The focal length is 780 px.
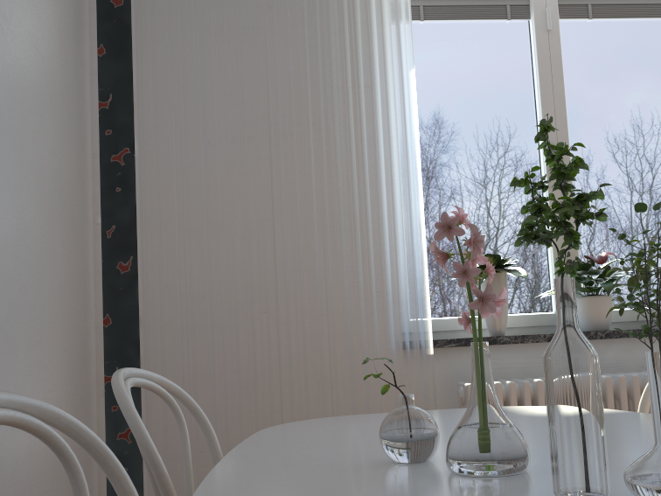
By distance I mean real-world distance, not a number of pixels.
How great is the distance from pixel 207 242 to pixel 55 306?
664 millimetres

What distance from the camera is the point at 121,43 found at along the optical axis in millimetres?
2916

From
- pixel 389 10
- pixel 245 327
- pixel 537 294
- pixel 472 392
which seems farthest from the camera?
pixel 537 294

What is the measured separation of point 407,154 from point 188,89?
2.72 feet

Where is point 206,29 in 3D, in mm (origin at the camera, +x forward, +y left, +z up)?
(2844, 451, 797)

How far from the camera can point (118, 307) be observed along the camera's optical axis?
2.80 metres

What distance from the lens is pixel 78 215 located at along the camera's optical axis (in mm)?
2575

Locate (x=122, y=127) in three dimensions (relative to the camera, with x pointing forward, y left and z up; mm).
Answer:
(2878, 768, 446)

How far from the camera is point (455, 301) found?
316 centimetres

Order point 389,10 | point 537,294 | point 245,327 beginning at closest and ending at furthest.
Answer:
point 245,327
point 389,10
point 537,294

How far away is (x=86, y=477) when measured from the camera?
2531mm

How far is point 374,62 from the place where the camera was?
2.92 m

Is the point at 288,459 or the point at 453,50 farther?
the point at 453,50

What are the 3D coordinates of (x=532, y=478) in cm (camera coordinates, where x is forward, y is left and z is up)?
(93, -24, -28)

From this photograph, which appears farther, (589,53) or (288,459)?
(589,53)

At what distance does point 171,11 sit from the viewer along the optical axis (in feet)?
9.32

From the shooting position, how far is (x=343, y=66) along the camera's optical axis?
113 inches

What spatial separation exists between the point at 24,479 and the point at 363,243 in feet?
4.58

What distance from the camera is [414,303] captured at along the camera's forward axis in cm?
281

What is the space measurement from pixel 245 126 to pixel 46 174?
0.84 metres

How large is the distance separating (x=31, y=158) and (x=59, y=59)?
511 mm

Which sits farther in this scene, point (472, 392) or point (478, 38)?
point (478, 38)

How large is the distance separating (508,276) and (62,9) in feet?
6.38
